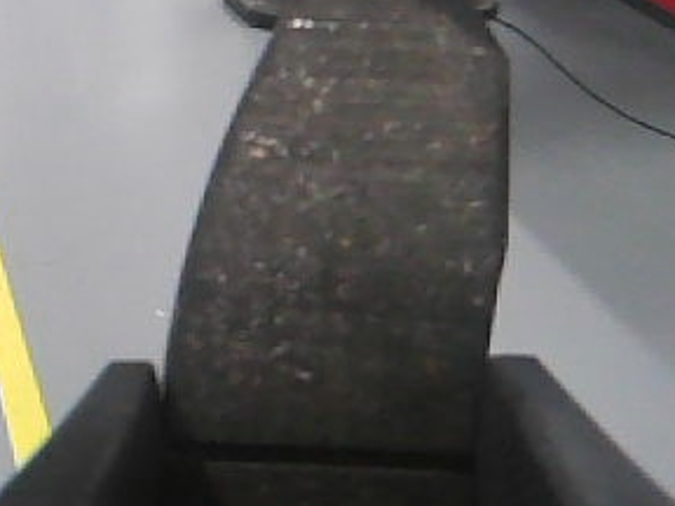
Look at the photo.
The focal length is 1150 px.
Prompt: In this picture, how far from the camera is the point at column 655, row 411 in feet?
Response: 5.8 ft

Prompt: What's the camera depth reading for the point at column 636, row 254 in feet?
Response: 7.1 ft

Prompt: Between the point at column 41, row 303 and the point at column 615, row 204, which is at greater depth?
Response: the point at column 615, row 204

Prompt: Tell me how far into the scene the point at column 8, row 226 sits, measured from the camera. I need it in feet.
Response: 6.9 ft

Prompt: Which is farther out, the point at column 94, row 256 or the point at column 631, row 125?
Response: the point at column 631, row 125

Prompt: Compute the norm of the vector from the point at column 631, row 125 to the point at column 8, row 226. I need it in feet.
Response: 4.6 ft

